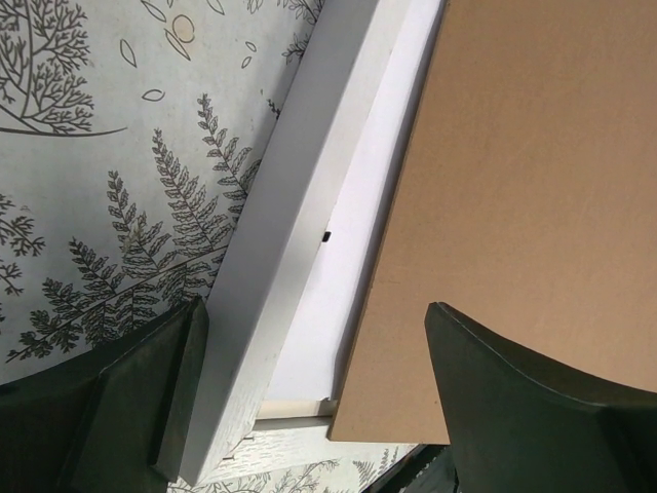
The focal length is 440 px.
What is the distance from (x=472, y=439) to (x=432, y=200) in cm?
12.7

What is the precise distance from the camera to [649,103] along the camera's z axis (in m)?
0.290

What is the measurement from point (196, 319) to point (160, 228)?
0.030 meters

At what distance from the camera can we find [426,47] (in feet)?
0.627

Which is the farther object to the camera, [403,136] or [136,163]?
[403,136]

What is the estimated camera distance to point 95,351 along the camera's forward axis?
0.313 feet

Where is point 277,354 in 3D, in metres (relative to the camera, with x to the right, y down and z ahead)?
(-0.018, 0.037, 0.151)

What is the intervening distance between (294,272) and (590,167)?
8.62 inches

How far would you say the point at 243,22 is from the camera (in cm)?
14.2

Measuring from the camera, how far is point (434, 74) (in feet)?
0.640

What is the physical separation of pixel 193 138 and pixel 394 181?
9.4 cm

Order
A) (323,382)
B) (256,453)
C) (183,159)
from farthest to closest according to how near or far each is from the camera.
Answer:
(323,382)
(256,453)
(183,159)

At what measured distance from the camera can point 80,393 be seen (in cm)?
7.1

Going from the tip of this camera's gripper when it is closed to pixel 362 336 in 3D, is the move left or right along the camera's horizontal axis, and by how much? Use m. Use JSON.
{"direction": "right", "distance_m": 0.020}

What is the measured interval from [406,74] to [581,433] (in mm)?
159

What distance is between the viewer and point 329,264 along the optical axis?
18.0 cm

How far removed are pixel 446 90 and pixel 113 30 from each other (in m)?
0.141

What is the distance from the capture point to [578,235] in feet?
0.906

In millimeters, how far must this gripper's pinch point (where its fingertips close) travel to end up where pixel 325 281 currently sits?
33

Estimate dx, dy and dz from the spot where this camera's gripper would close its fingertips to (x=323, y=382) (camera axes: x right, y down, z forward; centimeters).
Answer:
(0.2, 4.0, 4.5)

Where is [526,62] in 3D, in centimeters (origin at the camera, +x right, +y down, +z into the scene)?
(10.2, -9.5, 22.8)

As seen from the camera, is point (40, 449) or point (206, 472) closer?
point (40, 449)

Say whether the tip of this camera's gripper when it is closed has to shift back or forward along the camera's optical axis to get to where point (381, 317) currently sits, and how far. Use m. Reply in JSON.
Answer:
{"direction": "forward", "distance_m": 0.058}

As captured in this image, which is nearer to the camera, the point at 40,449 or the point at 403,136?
the point at 40,449

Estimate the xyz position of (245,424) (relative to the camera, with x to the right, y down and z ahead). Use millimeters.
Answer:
(-28, 60, 147)

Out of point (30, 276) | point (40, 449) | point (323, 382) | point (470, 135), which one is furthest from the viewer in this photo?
point (470, 135)

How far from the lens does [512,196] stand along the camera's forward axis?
0.791 feet
